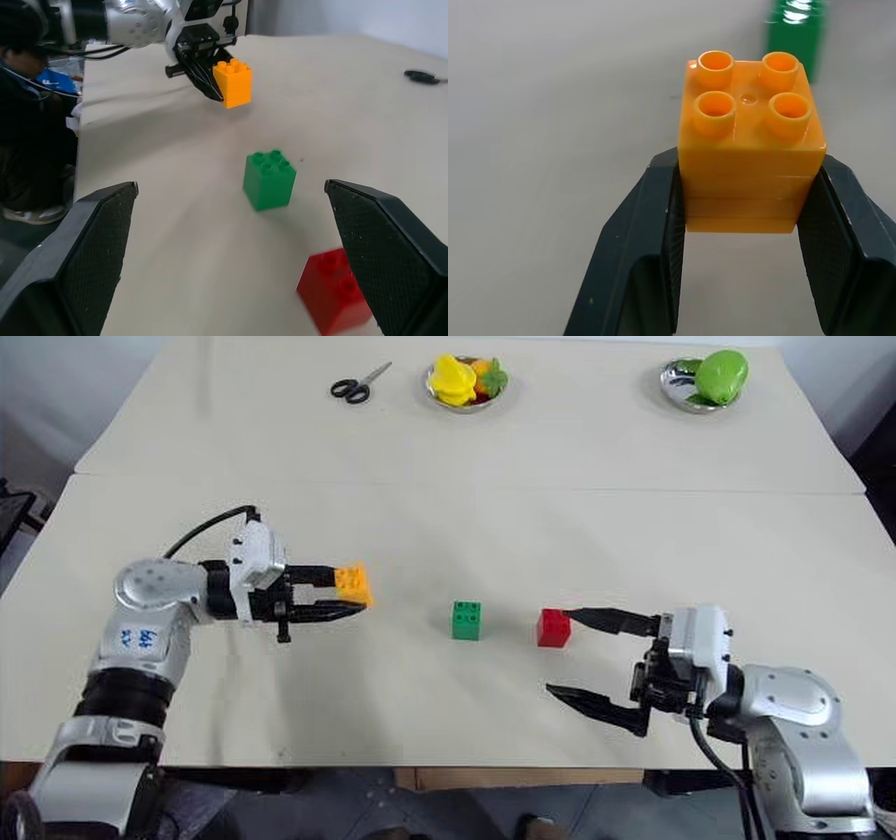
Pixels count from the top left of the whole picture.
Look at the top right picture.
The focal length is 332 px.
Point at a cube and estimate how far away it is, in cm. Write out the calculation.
Location: (748, 144)
Edge pixels: (679, 141), (825, 143)
Span in pixels = √((825 − 679)² + (143 − 141)²) = 146 px
True span ≈ 3.3 cm
Depth = focal length × true span / span in pixels = 332 × 3.3 / 146 = 7.5 cm
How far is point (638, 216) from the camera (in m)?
0.066
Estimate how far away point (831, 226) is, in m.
0.068
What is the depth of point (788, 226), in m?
0.090
